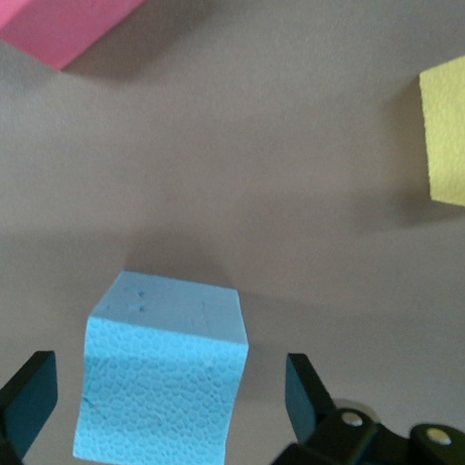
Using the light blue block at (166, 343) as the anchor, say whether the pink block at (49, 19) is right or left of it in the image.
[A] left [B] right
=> [A]
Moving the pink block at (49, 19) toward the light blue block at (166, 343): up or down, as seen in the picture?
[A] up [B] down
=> [B]
